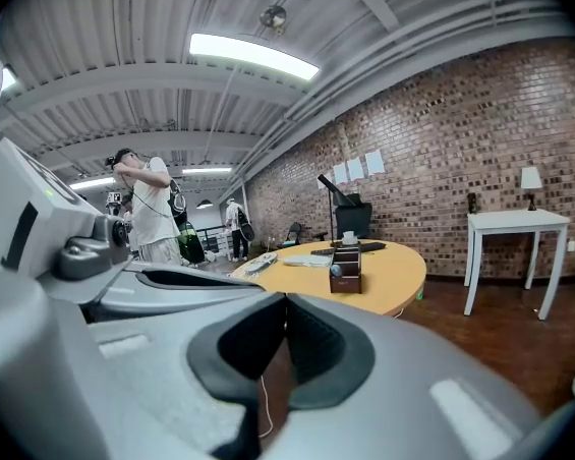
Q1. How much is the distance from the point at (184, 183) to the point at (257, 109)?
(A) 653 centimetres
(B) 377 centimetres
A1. B

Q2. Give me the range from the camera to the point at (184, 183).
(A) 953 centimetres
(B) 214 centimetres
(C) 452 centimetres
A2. C

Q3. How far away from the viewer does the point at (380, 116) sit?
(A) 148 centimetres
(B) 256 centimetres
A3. A

